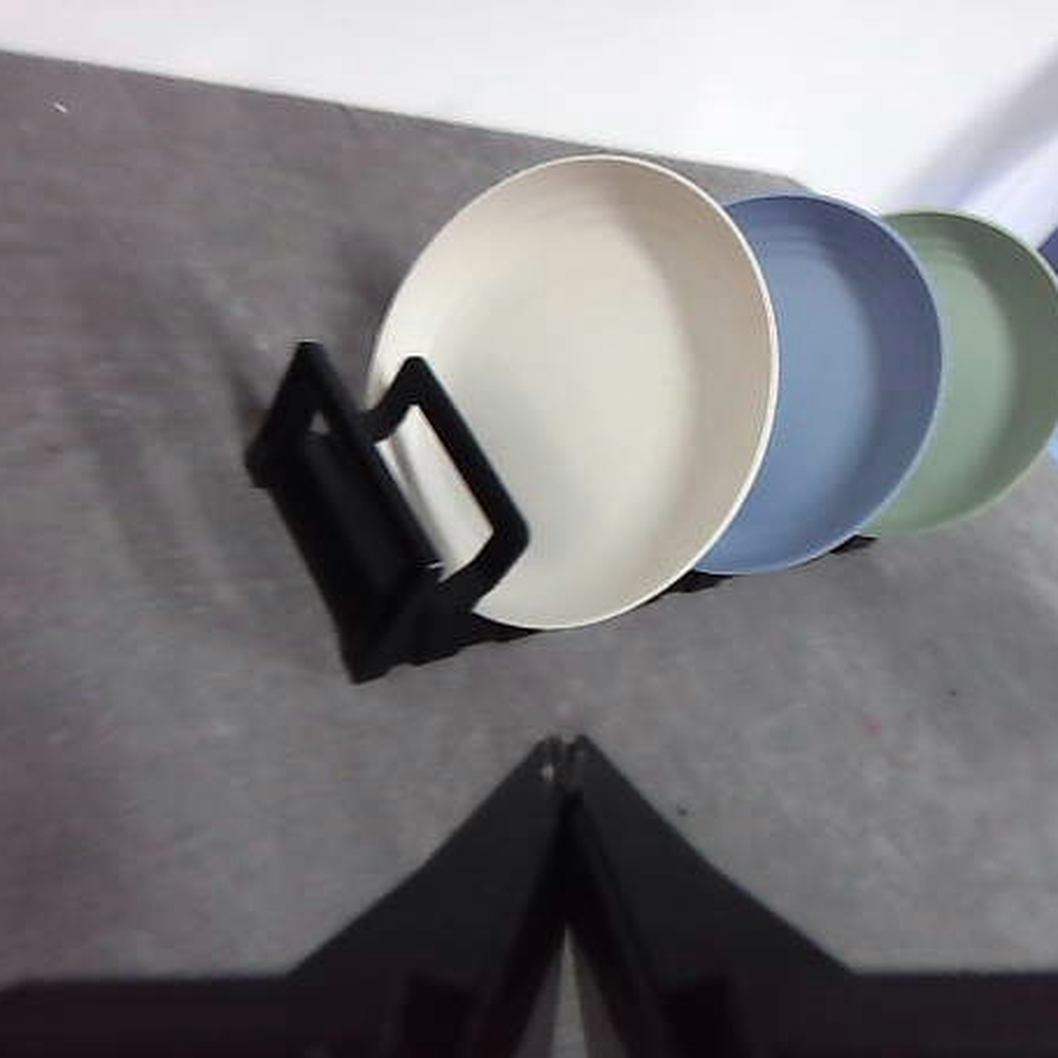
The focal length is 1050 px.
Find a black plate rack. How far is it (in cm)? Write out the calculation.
Pixel: (398, 615)
Edge pixels: (310, 343), (462, 647)
Apparent size = √((462 − 310)² + (647 − 343)²) = 340 px
Actual size ≈ 14.4 cm
Distance from the camera = focal length × actual size ÷ apparent size = 1050 × 14.4 ÷ 340 = 44.5 cm
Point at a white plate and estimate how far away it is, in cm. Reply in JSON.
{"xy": [589, 315], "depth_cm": 47.9}
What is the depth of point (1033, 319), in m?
0.612
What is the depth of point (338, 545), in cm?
44.1
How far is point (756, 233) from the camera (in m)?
0.557
